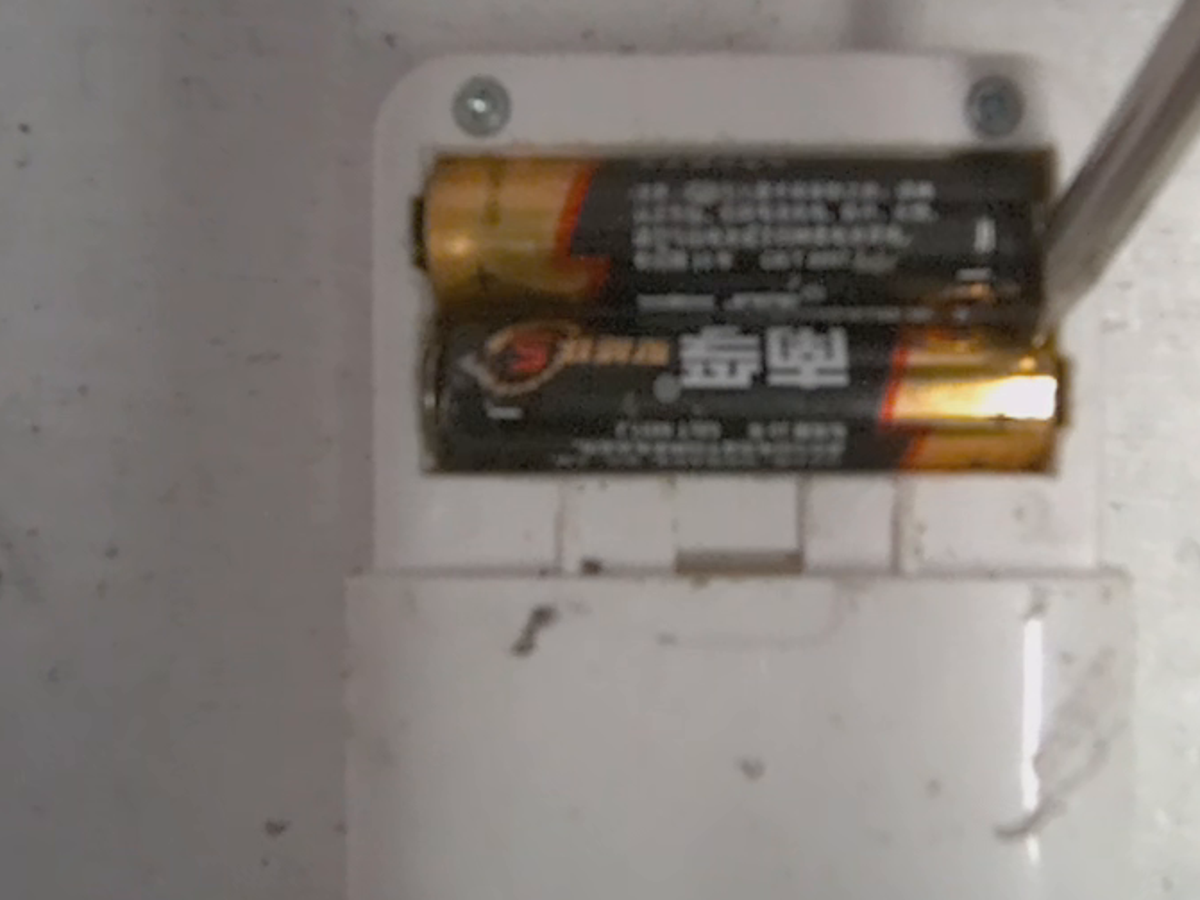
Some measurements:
Question: I'd like the distance from the camera to the battery located at (553, 398).
Answer: ~0.076 metres

Question: what length is the battery located at (553, 398)
Answer: ~0.040 metres

